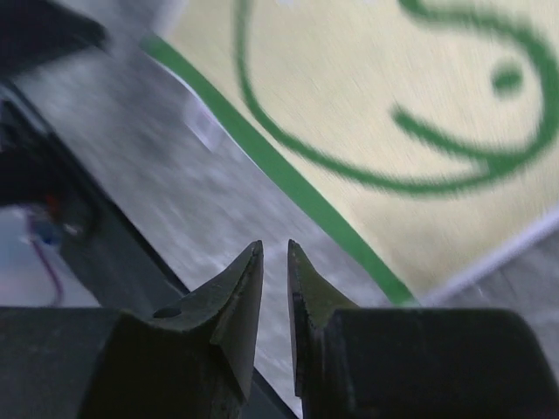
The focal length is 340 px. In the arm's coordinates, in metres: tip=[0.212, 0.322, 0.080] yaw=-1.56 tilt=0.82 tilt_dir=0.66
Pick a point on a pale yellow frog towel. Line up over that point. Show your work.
Pale yellow frog towel: pixel (403, 117)
Where the gripper would land: (337, 216)
Gap right in the image ≈ 0.034 m
Gap up in the image ≈ 0.056 m
Image right, in the arm's axes = (cos(yaw), sin(yaw)) = (cos(-1.56), sin(-1.56)) = (0.011, -1.000)
Image up, in the arm's axes = (-sin(yaw), cos(yaw)) = (1.000, 0.011)
Move = gap right · image right + gap up · image up = 0.034 · (0.011, -1.000) + 0.056 · (1.000, 0.011) = (0.056, -0.033) m
Goal = tip + move = (0.212, 0.322) + (0.056, -0.033) = (0.268, 0.289) m
Distance to move = √(0.056² + (-0.033)²) = 0.065 m
Lined up before the move (within 0.02 m)? 0.065 ≥ 0.02, so no
